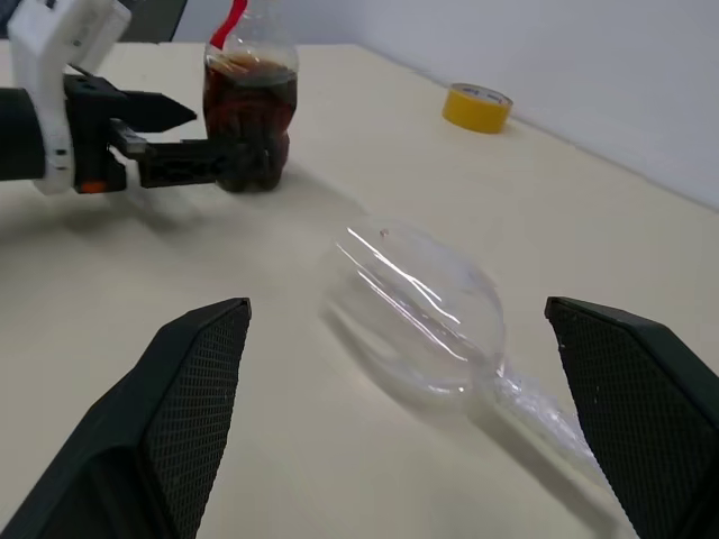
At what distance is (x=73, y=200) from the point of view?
30.2 centimetres

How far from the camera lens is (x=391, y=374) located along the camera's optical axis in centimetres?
24.2

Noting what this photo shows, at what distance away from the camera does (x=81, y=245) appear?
269mm

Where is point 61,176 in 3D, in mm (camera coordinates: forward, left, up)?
(252, 170, 55)

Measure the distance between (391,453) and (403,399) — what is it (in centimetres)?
3.2

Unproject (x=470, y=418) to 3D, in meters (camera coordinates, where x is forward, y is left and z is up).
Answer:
(0.229, -0.059, -0.076)

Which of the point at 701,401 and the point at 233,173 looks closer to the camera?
the point at 701,401

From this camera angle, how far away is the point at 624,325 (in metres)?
0.08

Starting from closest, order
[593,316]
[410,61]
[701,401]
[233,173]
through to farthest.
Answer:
[701,401] → [593,316] → [233,173] → [410,61]

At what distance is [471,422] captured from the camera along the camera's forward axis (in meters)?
0.23

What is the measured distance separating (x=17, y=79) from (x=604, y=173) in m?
0.62

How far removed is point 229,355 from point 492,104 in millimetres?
578

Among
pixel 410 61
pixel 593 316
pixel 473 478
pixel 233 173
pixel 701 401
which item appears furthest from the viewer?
pixel 410 61

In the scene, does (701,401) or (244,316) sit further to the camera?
(244,316)

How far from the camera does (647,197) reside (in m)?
0.55

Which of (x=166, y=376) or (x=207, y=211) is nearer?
(x=166, y=376)

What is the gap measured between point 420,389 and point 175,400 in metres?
0.19

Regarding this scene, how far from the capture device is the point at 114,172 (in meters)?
0.28

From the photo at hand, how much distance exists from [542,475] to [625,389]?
16.3 cm

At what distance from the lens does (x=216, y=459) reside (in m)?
0.08

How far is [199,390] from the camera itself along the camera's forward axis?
2.85 inches

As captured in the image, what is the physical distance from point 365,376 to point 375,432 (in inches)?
1.31

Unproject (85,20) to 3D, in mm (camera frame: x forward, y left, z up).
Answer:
(225, 139, 130)
